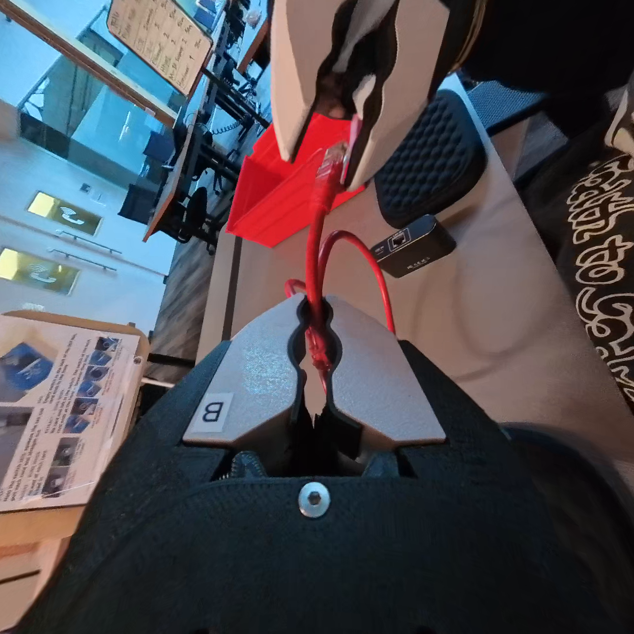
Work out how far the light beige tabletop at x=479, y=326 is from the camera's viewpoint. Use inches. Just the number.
9.5

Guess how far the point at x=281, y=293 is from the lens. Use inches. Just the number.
20.2

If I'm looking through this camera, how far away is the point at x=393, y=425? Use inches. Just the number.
2.6

